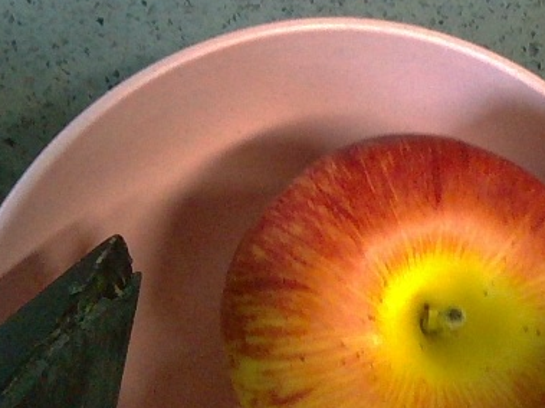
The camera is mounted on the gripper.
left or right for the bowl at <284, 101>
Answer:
Left.
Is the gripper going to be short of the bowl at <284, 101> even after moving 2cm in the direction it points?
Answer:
Yes.
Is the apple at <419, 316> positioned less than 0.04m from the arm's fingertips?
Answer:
Yes.
